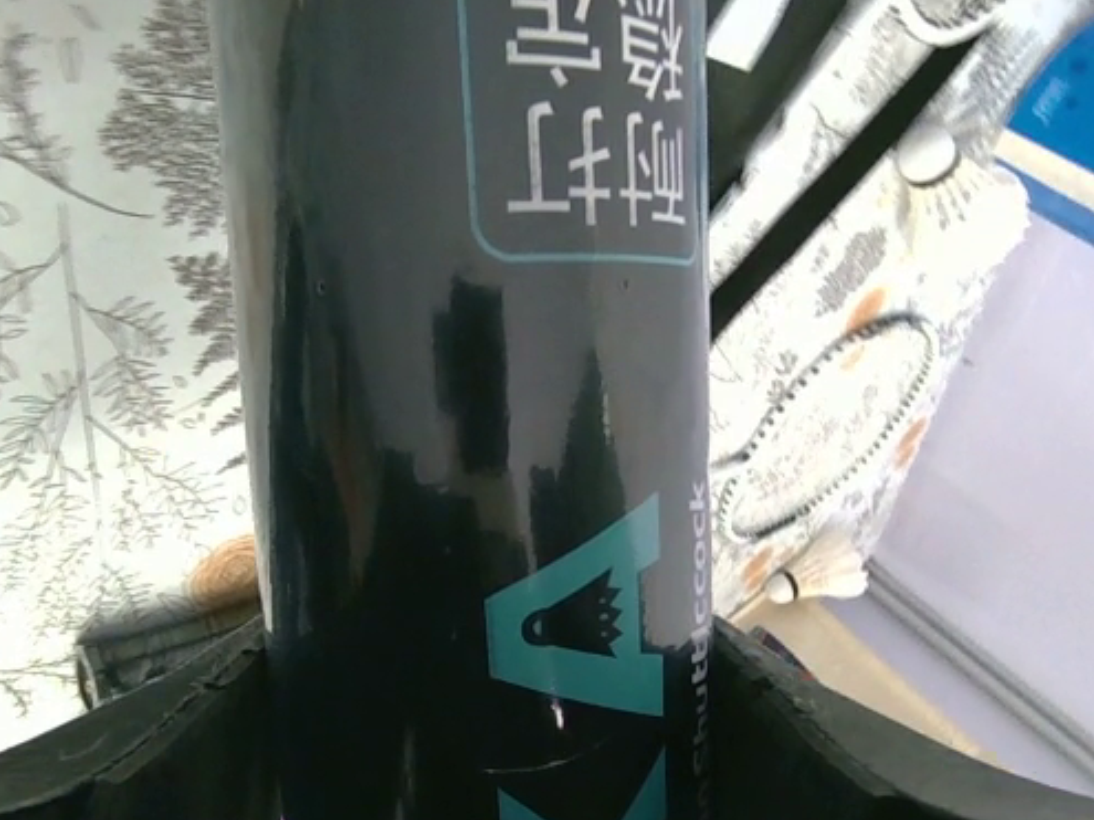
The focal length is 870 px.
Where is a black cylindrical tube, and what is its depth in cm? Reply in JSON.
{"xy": [465, 151], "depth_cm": 9.0}
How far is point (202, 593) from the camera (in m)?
0.33
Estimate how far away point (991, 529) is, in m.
0.85
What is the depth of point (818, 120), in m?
0.38
